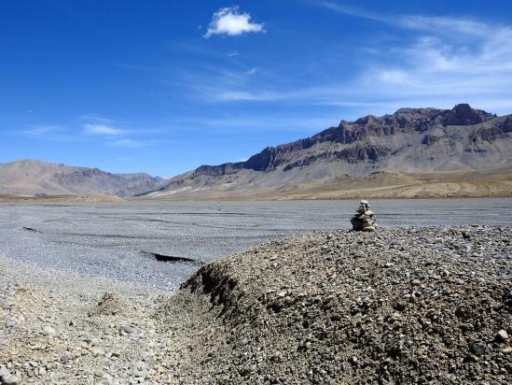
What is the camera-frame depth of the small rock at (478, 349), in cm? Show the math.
Edge pixels: (470, 348), (487, 348)
Physical span across the view ≈ 24.6 cm
Span in the image = 487 − 470 = 17 px
Focal length ≈ 450 px
Depth = focal length × physical span ÷ span in the image = 450 × 24.6 ÷ 17 = 651.2 cm
